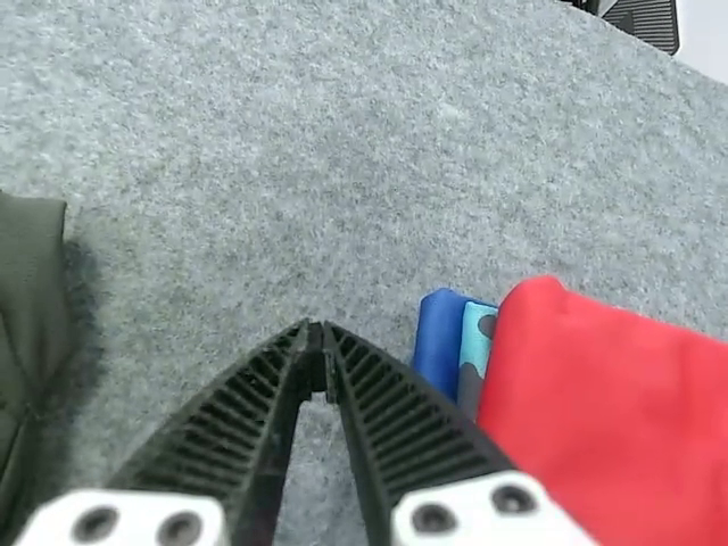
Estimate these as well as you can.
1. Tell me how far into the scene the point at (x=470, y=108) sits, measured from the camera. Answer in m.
Approximately 0.249 m.
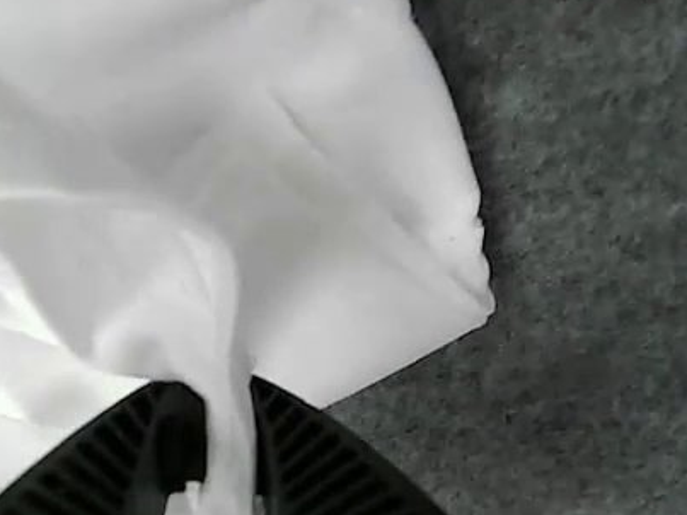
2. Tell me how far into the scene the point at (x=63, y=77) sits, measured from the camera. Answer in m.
Approximately 0.159 m.
